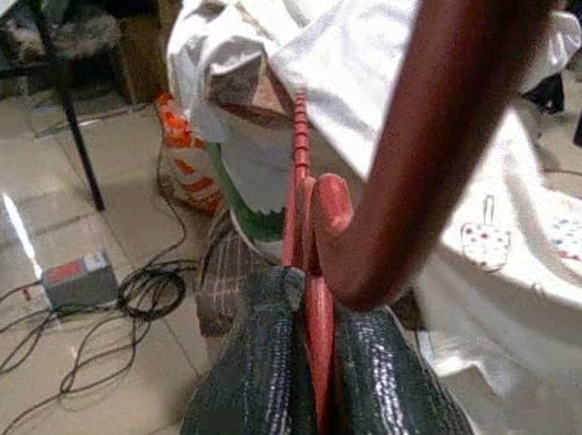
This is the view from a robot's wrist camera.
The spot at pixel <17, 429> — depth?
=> 95.5 cm
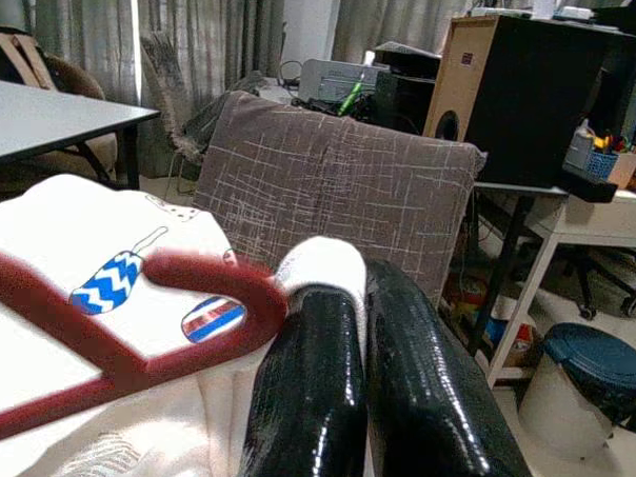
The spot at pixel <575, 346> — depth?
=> 109.7 cm
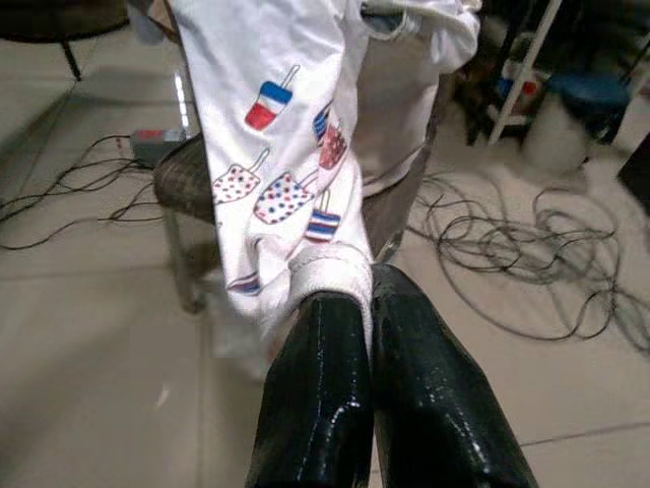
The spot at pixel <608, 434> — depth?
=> 84.0 cm
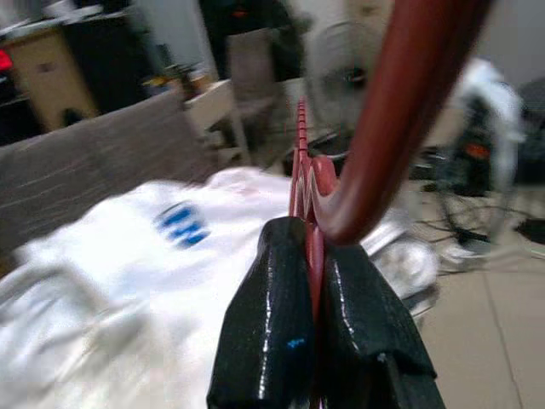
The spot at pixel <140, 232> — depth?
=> 32.1 cm
